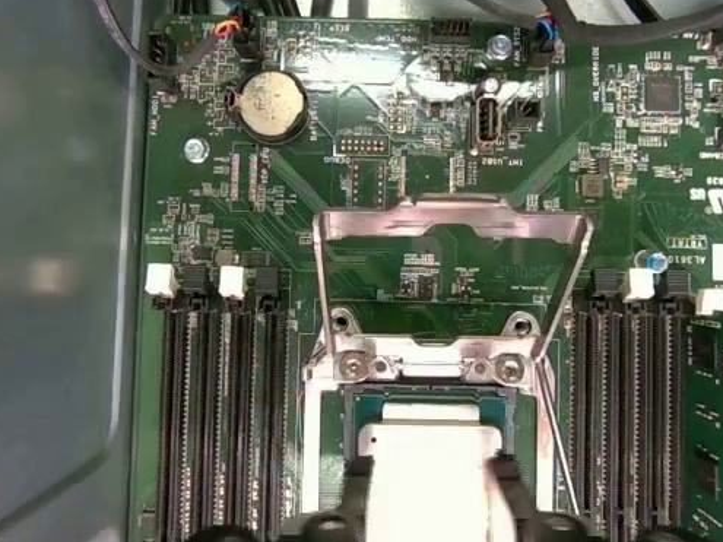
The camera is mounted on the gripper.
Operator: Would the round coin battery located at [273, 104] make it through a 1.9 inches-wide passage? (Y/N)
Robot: Y
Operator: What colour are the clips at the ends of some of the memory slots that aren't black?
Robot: They are white.
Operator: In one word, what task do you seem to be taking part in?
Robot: Assembly
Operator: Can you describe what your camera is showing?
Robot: A computer motherboard seen from above, with a CPU socket whose metal frame is raised, a silver-topped processor at the bottom edge, memory slots on both sides and a round coin battery near the top.
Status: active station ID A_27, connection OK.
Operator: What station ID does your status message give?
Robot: The station ID is A_27.
